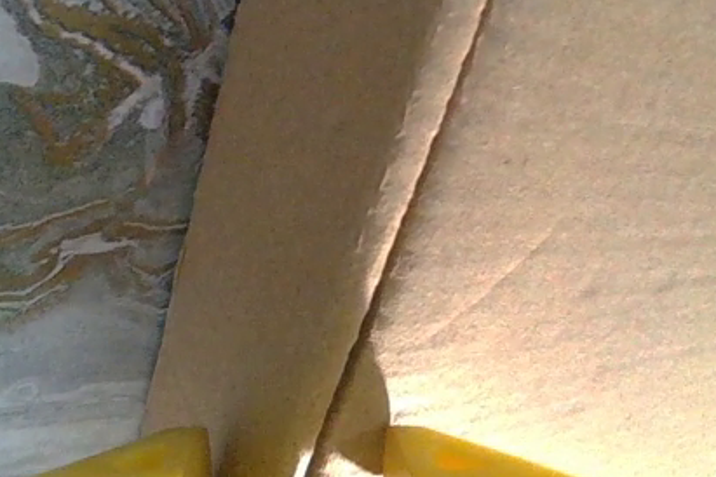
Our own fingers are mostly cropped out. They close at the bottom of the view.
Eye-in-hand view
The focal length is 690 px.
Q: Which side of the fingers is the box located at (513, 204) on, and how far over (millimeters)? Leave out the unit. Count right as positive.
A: 25
